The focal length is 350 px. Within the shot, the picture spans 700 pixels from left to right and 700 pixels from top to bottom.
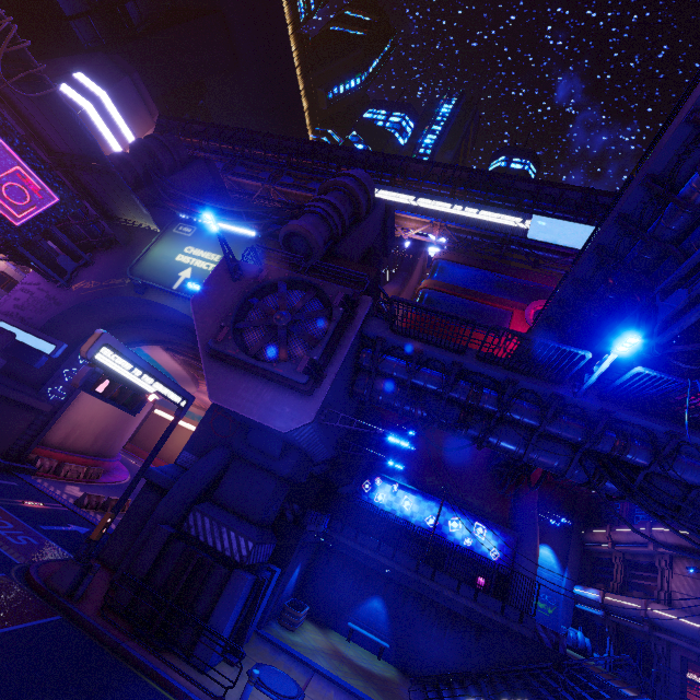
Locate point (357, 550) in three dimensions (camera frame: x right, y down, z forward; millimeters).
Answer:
(441, 12445, 21703)

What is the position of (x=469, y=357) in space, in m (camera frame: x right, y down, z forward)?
(4.42, 0.26, 12.92)

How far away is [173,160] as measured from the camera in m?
27.8

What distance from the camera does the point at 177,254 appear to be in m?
22.7

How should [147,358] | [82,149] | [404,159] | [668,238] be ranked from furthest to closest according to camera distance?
[404,159] > [147,358] > [82,149] > [668,238]

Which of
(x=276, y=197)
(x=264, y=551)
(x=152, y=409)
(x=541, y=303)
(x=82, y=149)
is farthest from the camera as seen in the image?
(x=152, y=409)

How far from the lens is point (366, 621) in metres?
20.0

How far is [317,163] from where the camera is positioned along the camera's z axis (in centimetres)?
4947

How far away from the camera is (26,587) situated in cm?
1098

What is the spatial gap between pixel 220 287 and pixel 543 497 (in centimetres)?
3484

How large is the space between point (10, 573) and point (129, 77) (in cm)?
5532

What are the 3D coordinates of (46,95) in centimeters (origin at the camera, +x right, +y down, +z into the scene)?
(-1343, -1126, 1549)

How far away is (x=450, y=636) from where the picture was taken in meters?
19.4

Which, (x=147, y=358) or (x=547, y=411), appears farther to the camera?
(x=147, y=358)

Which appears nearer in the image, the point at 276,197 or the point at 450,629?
the point at 450,629

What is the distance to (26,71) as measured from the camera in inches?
544

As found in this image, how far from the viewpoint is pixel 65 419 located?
2572 centimetres

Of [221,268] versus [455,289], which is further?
[455,289]

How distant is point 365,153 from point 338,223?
32332 mm

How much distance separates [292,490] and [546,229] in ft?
127

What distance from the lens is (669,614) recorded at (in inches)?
784

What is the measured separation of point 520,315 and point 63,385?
40.0 m

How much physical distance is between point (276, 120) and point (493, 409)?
8717 cm
